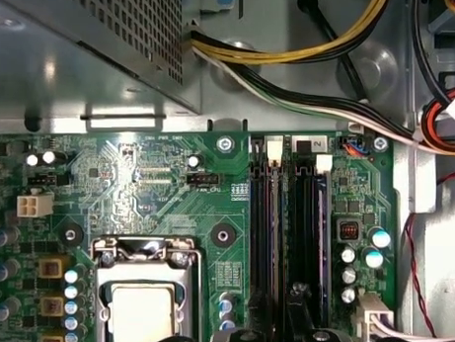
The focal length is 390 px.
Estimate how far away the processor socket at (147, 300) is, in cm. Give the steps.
Actual size ≈ 4.9 cm
Edge pixels: (96, 302), (200, 298)
Size in the image = √((200 − 96)² + (302 − 298)²) = 104 px
Distance = focal length × actual size / size in the image = 390 × 4.9 / 104 = 18.4 cm
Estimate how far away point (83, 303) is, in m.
0.19
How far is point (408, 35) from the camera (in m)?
0.19
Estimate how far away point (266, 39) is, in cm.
19.6
